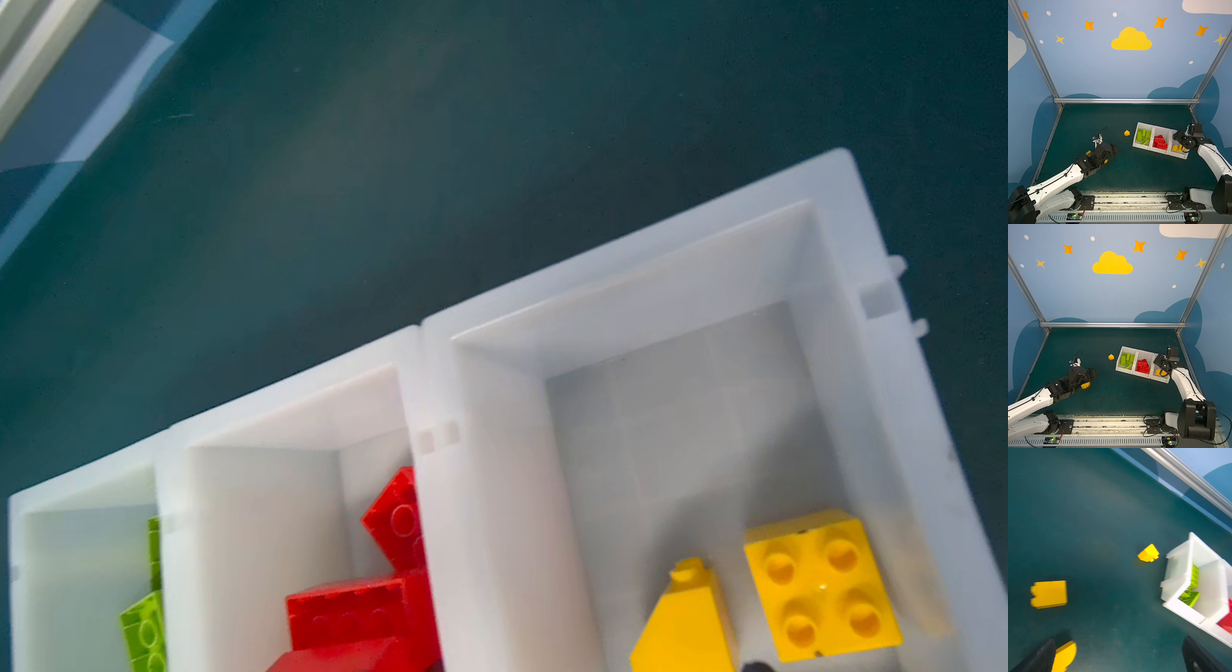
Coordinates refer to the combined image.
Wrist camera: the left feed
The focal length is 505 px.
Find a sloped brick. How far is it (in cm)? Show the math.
Pixel: (687, 641)
Endpoints: (641, 634), (727, 623)
Apparent size = sqrt((727 - 641)^2 + (634 - 623)^2) = 87 px
Physical size ≈ 2.7 cm
Distance from the camera = focal length * physical size / apparent size = 505 * 2.7 / 87 = 15.7 cm
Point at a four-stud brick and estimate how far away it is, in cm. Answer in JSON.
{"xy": [821, 588], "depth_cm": 14.3}
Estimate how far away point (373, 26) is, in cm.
28.2
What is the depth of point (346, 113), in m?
0.285
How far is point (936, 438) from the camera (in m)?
0.108
